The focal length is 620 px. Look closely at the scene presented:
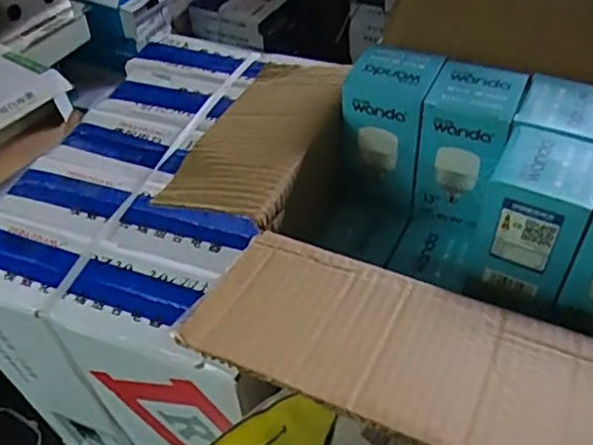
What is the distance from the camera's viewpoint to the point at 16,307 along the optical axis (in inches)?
23.36

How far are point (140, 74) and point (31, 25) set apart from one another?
761 mm

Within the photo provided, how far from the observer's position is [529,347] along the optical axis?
37.3cm

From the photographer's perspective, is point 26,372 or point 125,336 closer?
point 125,336

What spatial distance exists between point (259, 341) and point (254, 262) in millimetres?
72

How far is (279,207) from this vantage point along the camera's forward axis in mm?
477

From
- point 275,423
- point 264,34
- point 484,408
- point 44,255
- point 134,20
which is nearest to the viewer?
point 484,408

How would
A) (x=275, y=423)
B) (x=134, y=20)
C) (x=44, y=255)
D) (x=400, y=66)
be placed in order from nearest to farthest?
(x=275, y=423) < (x=400, y=66) < (x=44, y=255) < (x=134, y=20)

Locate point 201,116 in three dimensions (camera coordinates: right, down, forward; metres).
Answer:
(-0.118, -0.131, 0.768)

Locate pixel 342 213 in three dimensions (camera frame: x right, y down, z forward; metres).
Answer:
(0.045, -0.009, 0.606)

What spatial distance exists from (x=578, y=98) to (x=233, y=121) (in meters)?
0.30

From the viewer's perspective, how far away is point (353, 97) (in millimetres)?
539

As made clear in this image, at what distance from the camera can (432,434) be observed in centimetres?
32.5

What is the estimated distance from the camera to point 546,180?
0.43 metres

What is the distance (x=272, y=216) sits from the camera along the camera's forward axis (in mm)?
472

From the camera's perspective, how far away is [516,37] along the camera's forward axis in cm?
59.5

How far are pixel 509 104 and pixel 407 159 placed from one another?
0.10 m

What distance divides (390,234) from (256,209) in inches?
6.73

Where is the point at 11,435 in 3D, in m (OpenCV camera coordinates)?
(-0.707, 0.528, 1.537)

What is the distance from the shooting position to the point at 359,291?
407 millimetres

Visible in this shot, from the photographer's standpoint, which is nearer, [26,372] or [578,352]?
[578,352]

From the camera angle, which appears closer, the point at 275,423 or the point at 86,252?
the point at 275,423

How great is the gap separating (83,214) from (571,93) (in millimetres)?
492
